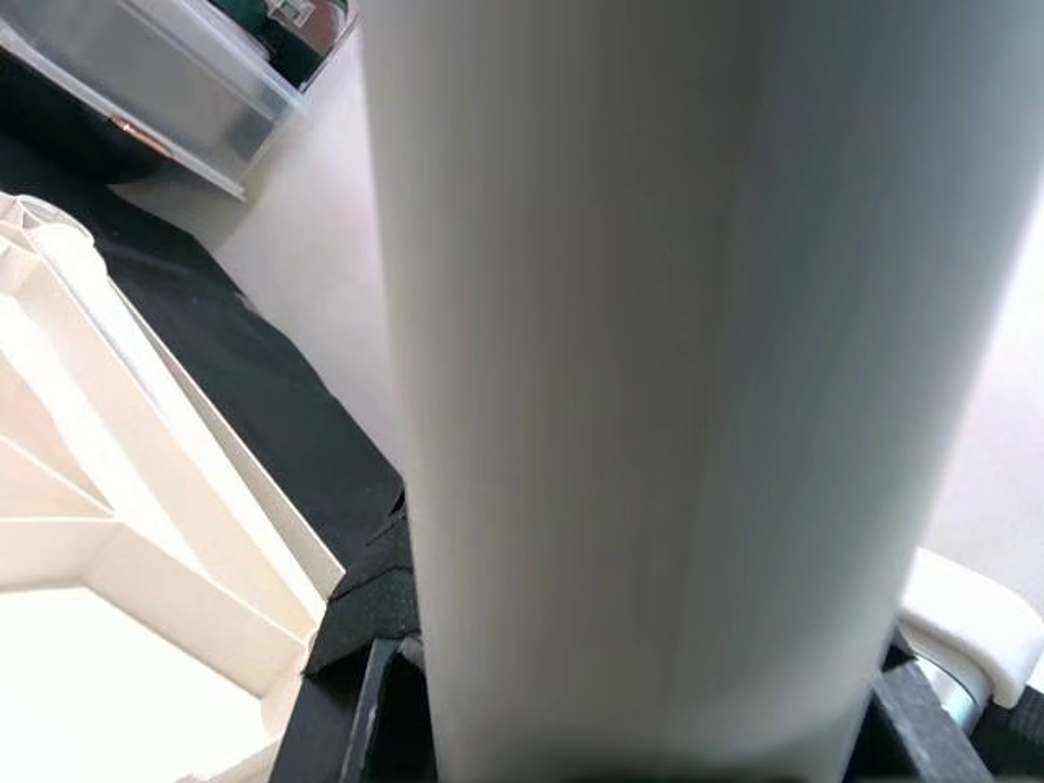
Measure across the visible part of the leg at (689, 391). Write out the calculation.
Physical span ≈ 4.3 cm
Opposite edges: (400, 391), (969, 391)
Span in the image = 969 - 400 = 569 px
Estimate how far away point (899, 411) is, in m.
0.045
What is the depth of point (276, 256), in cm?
85.5
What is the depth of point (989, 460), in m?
0.575
